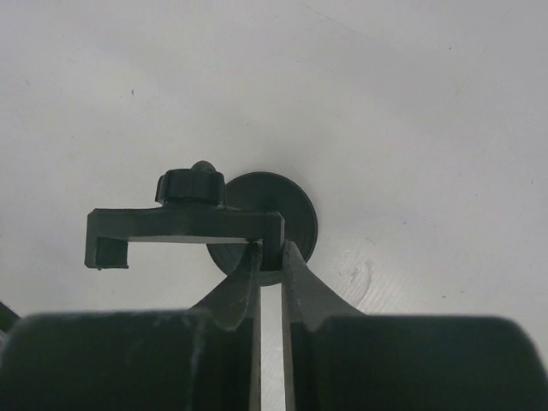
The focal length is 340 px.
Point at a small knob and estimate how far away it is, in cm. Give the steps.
Location: (190, 184)
Edges: (159, 182), (225, 184)
Apparent size = √((225 − 159)² + (184 − 182)²) = 66 px
Physical size ≈ 2.8 cm
Depth = focal length × physical size / apparent size = 340 × 2.8 / 66 = 14.4 cm
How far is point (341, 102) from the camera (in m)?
0.34
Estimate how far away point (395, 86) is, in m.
0.33
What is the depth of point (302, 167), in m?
0.34
